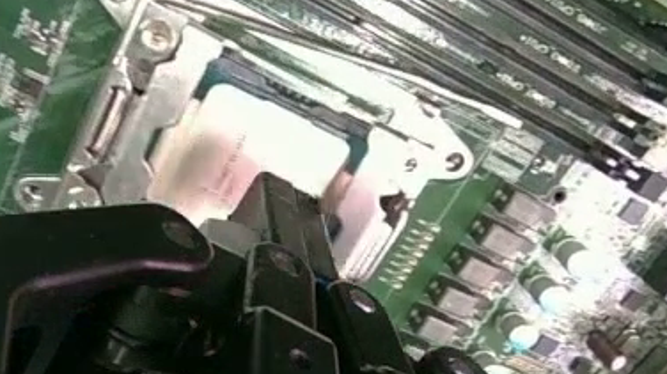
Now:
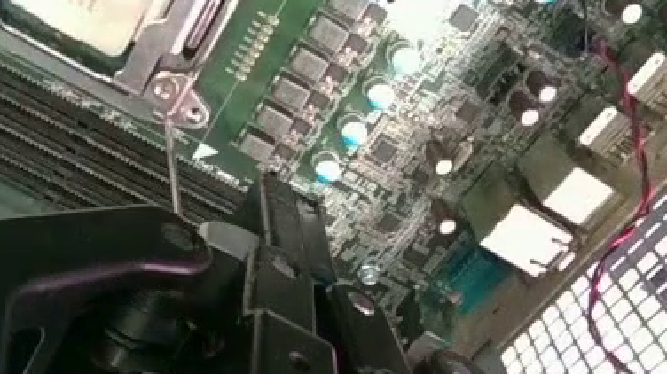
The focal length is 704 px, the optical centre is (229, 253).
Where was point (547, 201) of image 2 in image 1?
out of view
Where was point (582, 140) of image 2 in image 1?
out of view
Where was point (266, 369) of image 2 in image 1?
on the gripper
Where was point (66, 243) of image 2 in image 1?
on the gripper
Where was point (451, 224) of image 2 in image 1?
out of view
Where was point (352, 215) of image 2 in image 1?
out of view
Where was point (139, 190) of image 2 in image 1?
out of view
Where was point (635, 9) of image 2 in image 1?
out of view
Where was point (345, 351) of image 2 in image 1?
on the gripper
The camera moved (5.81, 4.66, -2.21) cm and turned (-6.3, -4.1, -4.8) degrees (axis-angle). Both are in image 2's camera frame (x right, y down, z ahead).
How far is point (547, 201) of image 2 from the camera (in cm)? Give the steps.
Match in image 1: out of view, so can't triangulate
Depth by eye ~ 20.3 cm
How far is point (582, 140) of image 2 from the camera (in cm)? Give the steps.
Match in image 1: out of view, so can't triangulate
Depth by eye ~ 20.6 cm
